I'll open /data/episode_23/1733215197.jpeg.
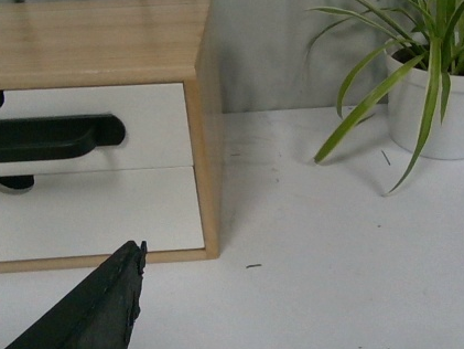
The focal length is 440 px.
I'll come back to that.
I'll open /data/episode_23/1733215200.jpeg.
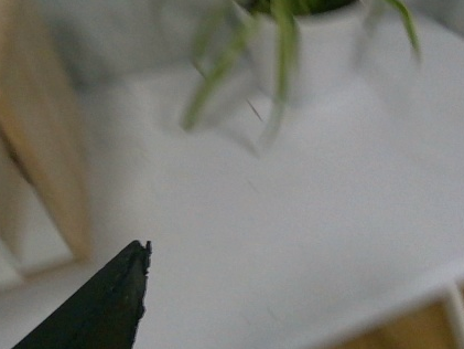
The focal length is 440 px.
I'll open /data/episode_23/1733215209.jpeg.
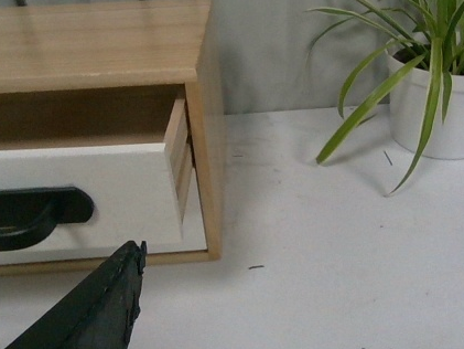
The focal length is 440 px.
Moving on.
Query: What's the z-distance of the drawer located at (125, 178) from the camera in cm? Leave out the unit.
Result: 28.3
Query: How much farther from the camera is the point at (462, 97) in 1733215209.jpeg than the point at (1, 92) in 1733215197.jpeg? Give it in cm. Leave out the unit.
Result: 15.5
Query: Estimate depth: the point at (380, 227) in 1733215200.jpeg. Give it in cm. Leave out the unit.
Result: 44.5
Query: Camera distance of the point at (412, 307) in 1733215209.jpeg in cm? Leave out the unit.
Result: 40.0
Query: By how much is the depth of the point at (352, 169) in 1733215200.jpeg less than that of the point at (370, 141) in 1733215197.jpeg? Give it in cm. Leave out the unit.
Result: 13.0
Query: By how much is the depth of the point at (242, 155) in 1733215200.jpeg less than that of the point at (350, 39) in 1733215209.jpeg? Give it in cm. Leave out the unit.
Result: 10.9
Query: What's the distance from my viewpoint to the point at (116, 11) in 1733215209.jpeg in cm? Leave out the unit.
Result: 52.8
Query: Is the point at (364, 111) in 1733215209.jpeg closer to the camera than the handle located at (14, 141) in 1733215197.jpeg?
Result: No.
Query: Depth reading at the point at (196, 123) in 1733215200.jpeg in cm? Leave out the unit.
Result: 60.0
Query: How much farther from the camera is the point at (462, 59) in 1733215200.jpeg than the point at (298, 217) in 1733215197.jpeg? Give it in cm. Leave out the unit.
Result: 14.1
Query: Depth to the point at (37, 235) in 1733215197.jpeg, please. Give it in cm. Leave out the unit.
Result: 45.0
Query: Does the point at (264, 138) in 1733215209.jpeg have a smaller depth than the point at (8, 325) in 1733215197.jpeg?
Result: No.
